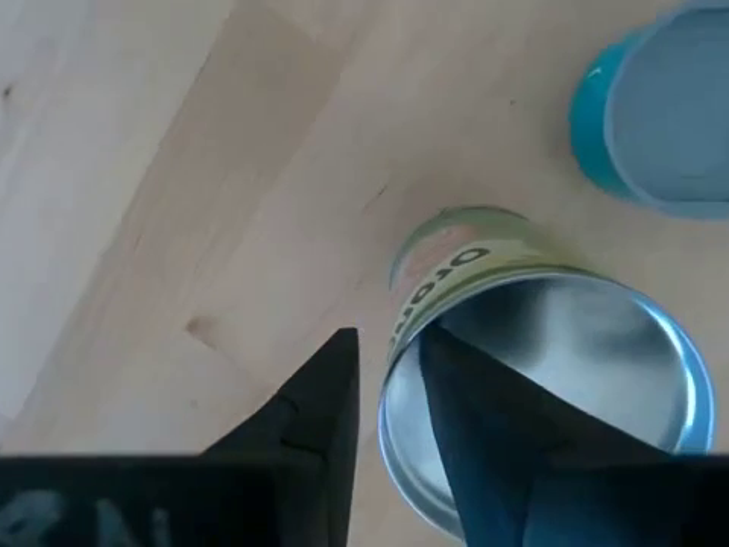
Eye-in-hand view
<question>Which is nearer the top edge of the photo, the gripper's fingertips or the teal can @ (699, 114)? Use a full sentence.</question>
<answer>The teal can @ (699, 114) is closer to the top edge than the gripper's fingertips.</answer>
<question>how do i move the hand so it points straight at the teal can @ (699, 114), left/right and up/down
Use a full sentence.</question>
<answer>You point straight at the teal can @ (699, 114) after moving 0.096 m to the right and 0.049 m up.</answer>
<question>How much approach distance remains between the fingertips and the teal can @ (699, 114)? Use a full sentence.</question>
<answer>For the fingertips to be even with the teal can @ (699, 114), the arm must advance 0.057 m.</answer>
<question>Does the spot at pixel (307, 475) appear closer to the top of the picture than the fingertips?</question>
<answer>No.</answer>
